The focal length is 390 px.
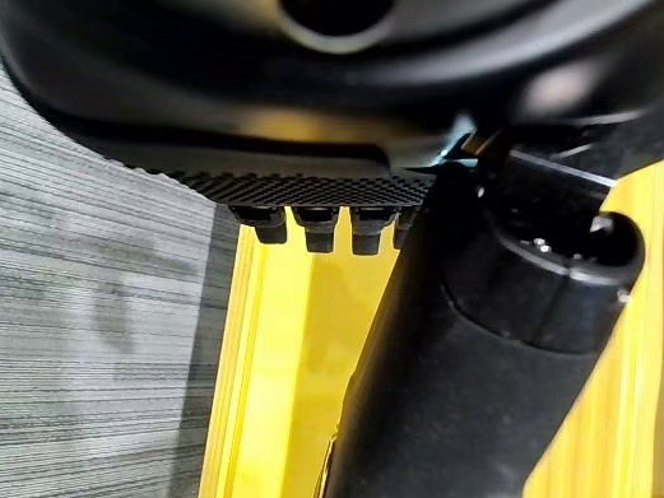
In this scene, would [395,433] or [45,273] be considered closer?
[395,433]

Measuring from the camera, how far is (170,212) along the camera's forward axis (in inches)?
25.36

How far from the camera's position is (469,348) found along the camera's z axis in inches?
2.55

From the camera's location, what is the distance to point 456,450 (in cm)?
7.1

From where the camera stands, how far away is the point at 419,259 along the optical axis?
69 mm

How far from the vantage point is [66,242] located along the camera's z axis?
0.555 meters

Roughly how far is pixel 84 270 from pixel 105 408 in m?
0.204

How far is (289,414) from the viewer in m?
0.534

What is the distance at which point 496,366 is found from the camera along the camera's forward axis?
0.064m

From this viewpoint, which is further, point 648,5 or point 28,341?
point 28,341

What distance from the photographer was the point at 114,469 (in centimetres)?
58.0

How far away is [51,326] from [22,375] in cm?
6.8

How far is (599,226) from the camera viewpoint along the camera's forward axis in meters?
0.059

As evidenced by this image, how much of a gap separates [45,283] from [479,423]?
62.3cm

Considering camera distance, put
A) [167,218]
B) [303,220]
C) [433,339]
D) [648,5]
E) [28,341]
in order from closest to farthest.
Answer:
[648,5]
[433,339]
[303,220]
[28,341]
[167,218]

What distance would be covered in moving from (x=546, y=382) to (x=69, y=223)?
0.638 metres

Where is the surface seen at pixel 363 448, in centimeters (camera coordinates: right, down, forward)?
(0.7, 4.2, 7.9)

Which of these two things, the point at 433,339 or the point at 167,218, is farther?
the point at 167,218

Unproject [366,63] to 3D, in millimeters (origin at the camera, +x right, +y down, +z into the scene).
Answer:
(5, -24, 52)

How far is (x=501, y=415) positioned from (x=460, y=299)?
24mm

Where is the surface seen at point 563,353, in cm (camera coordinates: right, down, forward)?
(3.8, 1.7, 6.0)

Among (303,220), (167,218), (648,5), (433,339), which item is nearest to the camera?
(648,5)

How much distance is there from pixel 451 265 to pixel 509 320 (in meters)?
0.013
